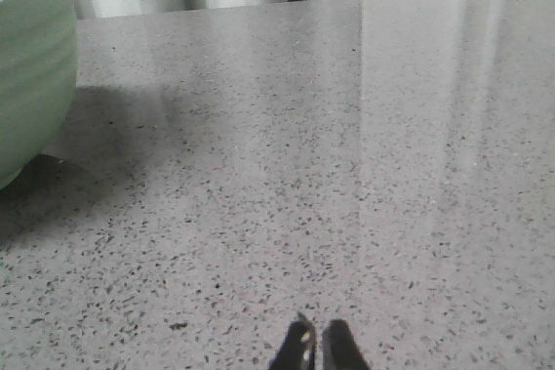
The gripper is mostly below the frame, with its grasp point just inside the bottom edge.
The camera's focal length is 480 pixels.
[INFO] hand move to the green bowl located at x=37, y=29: Left 12 centimetres / up 8 centimetres / forward 12 centimetres
